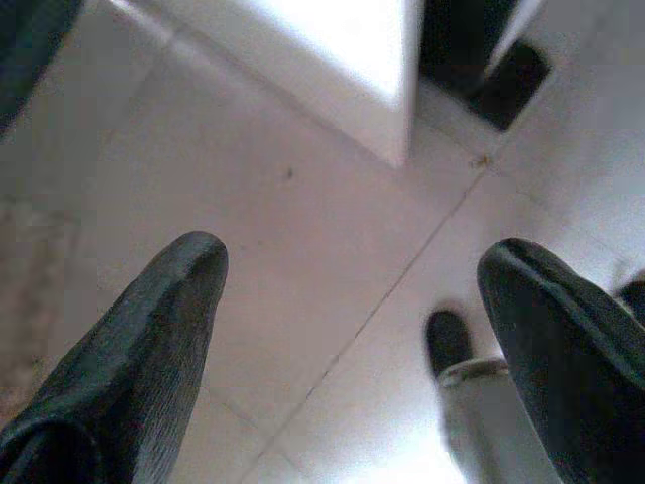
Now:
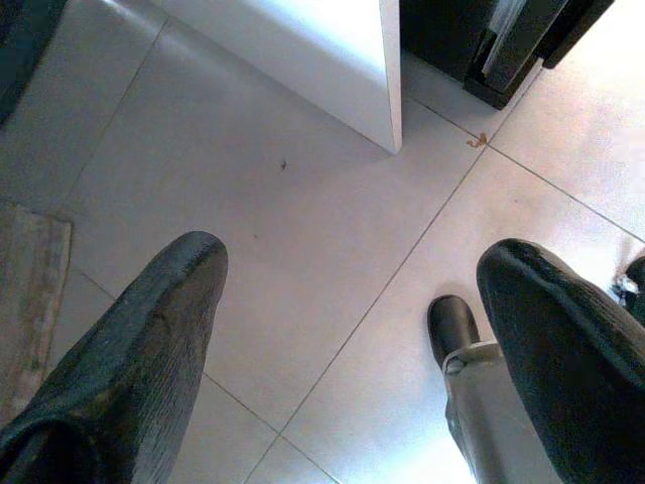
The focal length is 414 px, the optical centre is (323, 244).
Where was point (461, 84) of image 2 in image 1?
[466, 103]
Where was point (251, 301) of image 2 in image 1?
[250, 307]
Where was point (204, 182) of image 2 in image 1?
[209, 187]
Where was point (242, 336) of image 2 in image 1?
[240, 341]
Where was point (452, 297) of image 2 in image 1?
[449, 313]
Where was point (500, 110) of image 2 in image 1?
[503, 130]
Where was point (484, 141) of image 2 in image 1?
[485, 162]
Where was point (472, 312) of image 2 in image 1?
[468, 328]
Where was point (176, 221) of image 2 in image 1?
[180, 224]
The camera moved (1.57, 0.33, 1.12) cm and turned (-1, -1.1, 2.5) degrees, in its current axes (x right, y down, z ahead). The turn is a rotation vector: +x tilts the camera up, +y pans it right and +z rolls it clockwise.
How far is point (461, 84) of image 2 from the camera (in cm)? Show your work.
Match in image 1: (466, 103)
Lens distortion: small
Without the rotation = (466, 103) rotated by (1, 1.1, -2.5) degrees = (469, 88)
Disparity in x = 469 - 461 = 8 px, too small to triangulate
Depth by eye: about 61.1 cm
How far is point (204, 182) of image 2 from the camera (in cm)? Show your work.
Match in image 1: (209, 187)
Lens distortion: small
Without the rotation = (209, 187) rotated by (1, 1.1, -2.5) degrees = (215, 185)
Disparity in x = 215 - 204 = 11 px
Pixels from centre = 215 - 323 = -108 px
Depth = (focal length * move right - pixels from centre * move ahead) / disparity = (414 * 1.57 - (-108) * 1.12) / 11 = (649.98 - (-120.96)) / 11 = 770.94 / 11 = 70.1 cm
